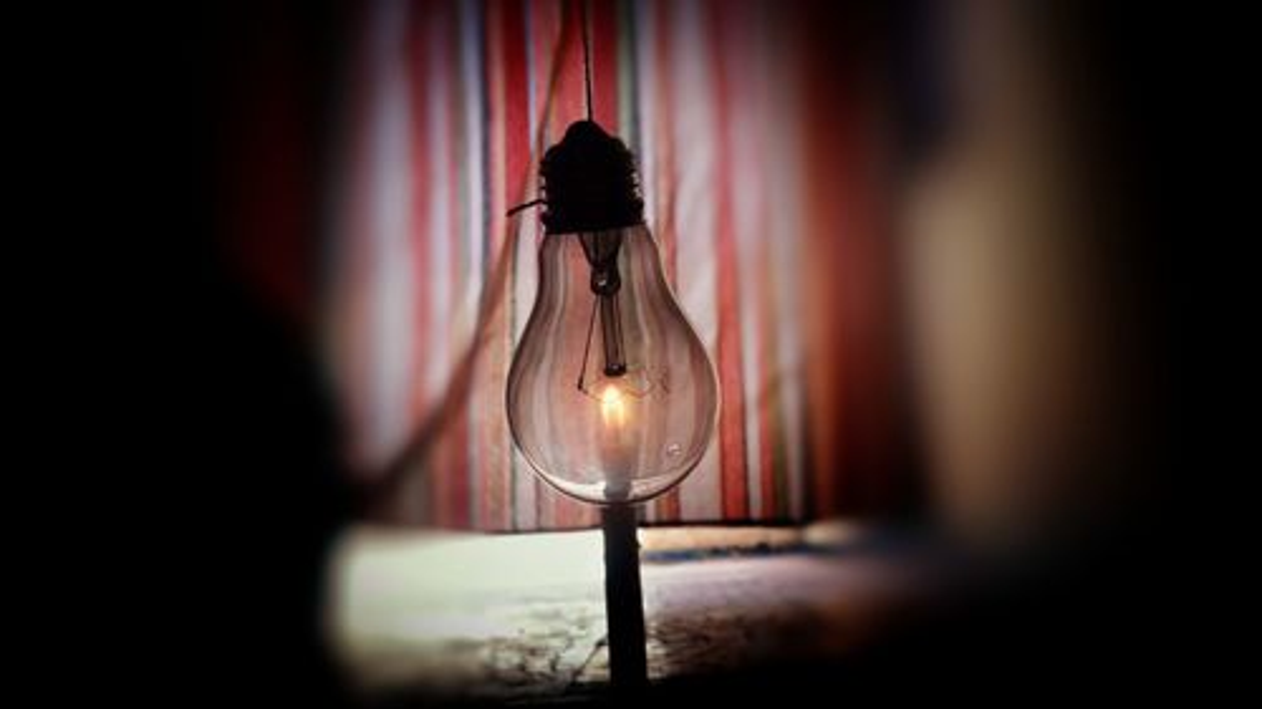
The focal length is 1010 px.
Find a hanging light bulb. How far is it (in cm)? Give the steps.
Pixel: (604, 339)
Opposite edges: (584, 122), (624, 500)
Span in the image = sqrt((624 - 584)^2 + (500 - 122)^2) = 380 px
Actual span: about 11.0 cm
Distance = focal length * actual span / span in the image = 1010 * 11.0 / 380 = 29.2 cm
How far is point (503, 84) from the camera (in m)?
0.446
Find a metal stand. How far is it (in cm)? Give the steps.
Pixel: (624, 599)
Opposite edges: (617, 505), (629, 687)
Span in the image = sqrt((629 - 617)^2 + (687 - 505)^2) = 182 px
Actual span: about 5.0 cm
Distance = focal length * actual span / span in the image = 1010 * 5.0 / 182 = 27.7 cm
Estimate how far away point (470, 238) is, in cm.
43.9
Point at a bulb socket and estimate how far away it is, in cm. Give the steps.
Pixel: (589, 182)
Opposite edges: (581, 122), (596, 230)
Span in the image = sqrt((596 - 581)^2 + (230 - 122)^2) = 109 px
Actual span: about 3.2 cm
Distance = focal length * actual span / span in the image = 1010 * 3.2 / 109 = 29.7 cm
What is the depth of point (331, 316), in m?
0.402
